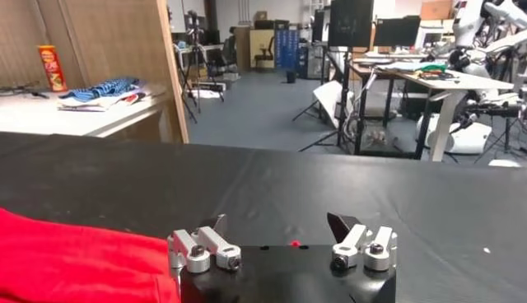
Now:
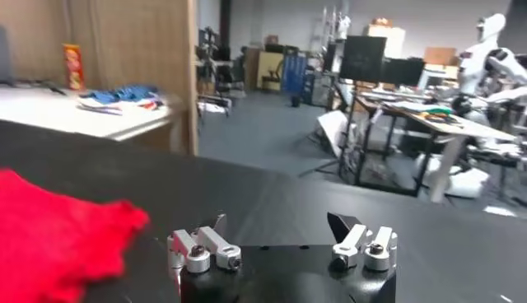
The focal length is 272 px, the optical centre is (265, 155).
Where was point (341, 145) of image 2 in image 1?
[337, 115]
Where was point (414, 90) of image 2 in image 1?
[411, 50]
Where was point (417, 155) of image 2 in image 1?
[419, 116]
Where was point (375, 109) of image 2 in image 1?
[369, 74]
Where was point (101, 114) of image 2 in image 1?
[83, 112]
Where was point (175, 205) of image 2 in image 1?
[151, 194]
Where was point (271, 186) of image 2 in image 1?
[250, 164]
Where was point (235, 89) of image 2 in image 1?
[229, 72]
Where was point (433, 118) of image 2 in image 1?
[427, 75]
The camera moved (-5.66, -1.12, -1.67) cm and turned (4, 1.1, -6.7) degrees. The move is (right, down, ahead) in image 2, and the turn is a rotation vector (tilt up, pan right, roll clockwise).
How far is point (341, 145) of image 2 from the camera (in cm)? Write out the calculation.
Same point in image 1: (337, 115)
Lens distortion: small
With the camera's turn undone = (337, 115) rotated by (-4, -1.1, 6.7) degrees = (334, 143)
Disparity in x = 334 - 341 = -7 px, too small to triangulate
Depth by eye ≈ 314.8 cm
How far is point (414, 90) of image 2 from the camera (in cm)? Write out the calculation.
Same point in image 1: (411, 50)
Lens distortion: small
With the camera's turn undone = (411, 50) rotated by (-4, -1.1, 6.7) degrees = (411, 89)
Disparity in x = 411 - 414 = -3 px, too small to triangulate
Depth by eye ≈ 358.9 cm
